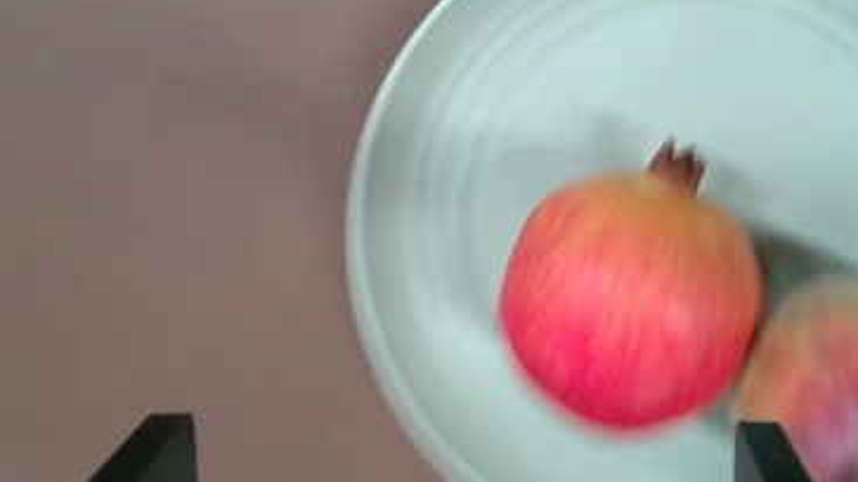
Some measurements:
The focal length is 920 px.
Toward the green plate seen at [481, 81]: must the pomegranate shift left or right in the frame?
left
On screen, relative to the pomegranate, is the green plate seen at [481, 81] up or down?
up
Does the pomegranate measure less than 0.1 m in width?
yep
